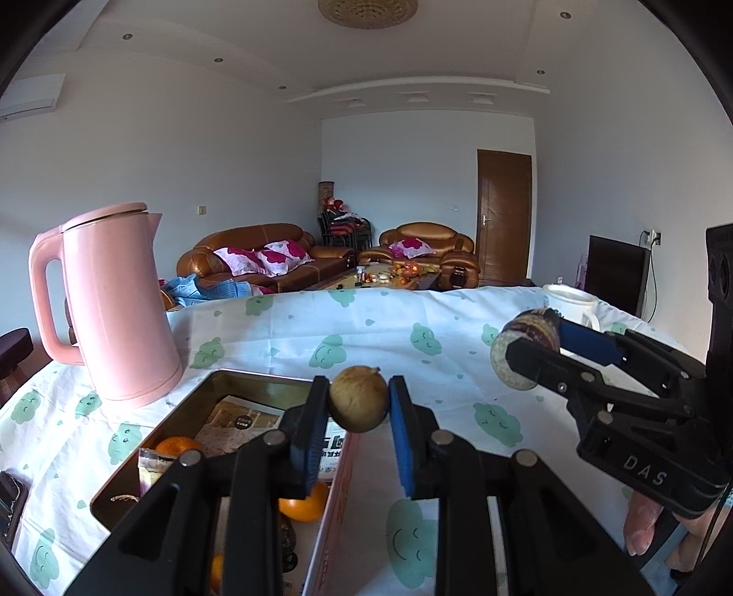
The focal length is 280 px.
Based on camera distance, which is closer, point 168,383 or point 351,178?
point 168,383

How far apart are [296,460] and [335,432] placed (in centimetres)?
17.5

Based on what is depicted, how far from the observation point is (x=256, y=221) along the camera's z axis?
3.21m

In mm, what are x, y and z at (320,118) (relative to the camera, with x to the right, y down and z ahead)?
(-678, -3405, 4002)

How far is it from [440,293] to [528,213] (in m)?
4.18

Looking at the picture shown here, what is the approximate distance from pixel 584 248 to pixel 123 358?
3.24m

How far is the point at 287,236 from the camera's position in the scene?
338.0 cm

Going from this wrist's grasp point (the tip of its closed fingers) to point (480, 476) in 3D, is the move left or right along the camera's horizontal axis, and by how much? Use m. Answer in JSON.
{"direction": "right", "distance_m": 0.032}

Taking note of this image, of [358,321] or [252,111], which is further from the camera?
[252,111]

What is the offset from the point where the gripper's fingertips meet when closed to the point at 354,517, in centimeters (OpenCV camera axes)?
(-0.3, 10.7, 2.7)

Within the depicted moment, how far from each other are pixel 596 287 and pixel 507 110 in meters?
3.32

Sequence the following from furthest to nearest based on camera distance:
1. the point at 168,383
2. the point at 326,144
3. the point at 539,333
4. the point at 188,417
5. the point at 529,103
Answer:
the point at 326,144, the point at 529,103, the point at 168,383, the point at 188,417, the point at 539,333

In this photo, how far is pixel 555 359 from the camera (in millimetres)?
107

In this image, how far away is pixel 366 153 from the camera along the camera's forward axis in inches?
158.93

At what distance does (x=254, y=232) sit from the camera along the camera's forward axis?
9.516ft

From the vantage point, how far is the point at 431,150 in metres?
3.70

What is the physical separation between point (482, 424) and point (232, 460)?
0.799 feet

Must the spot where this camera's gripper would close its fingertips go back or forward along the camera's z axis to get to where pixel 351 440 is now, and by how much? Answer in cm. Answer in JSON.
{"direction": "forward", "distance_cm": 6.0}

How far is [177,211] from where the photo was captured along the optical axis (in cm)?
215.1

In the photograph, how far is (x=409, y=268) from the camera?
219.5cm

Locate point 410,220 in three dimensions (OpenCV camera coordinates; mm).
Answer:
(807, -1446, 4151)

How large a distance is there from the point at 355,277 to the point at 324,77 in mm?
2863

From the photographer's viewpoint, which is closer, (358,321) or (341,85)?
(358,321)

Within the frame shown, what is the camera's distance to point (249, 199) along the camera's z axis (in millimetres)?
3031

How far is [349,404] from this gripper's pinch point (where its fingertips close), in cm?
2.9

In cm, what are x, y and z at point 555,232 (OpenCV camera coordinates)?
(250.4, -103.8, 281.8)

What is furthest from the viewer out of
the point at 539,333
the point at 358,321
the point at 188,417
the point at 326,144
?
the point at 326,144
